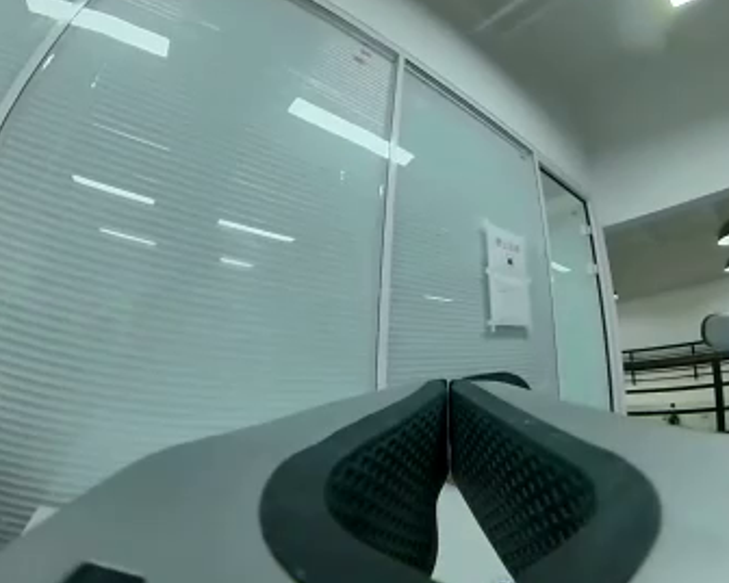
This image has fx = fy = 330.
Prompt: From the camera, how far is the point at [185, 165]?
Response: Around 32.4 in.

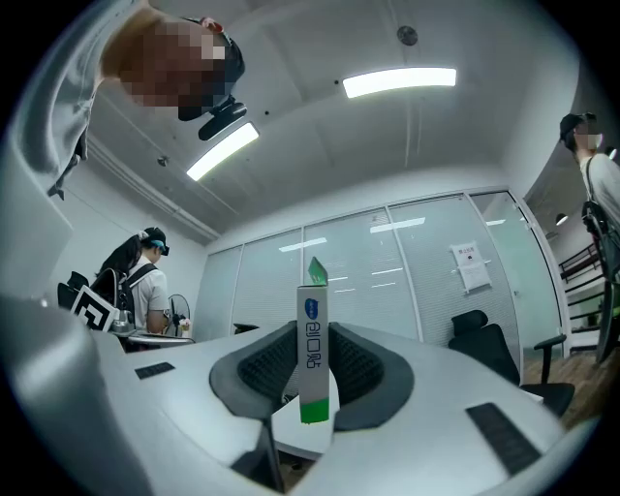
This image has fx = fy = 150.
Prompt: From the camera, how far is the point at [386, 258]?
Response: Around 58.4 in.

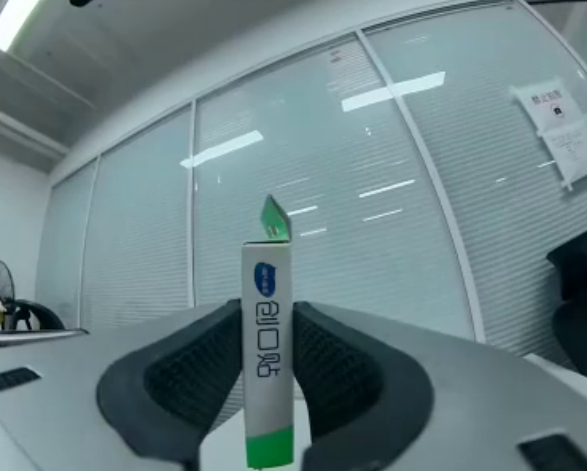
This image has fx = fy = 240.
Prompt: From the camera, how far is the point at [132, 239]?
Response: Around 54.0 in.

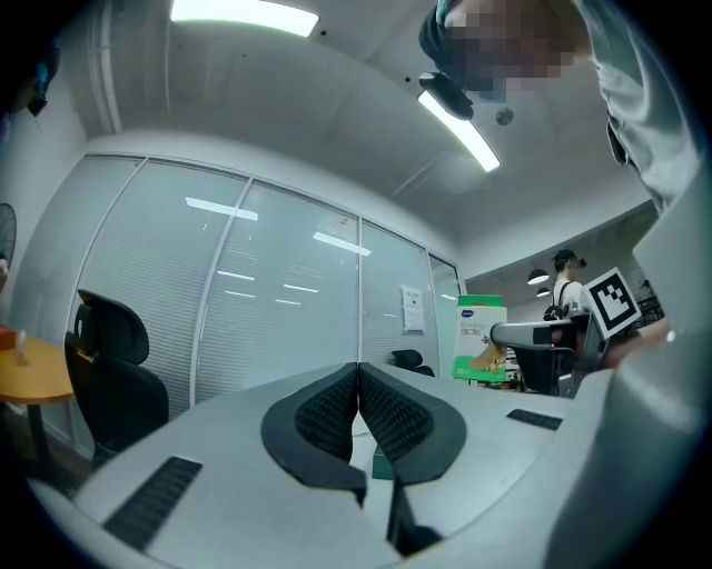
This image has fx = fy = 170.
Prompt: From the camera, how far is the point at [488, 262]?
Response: Around 103.6 in.

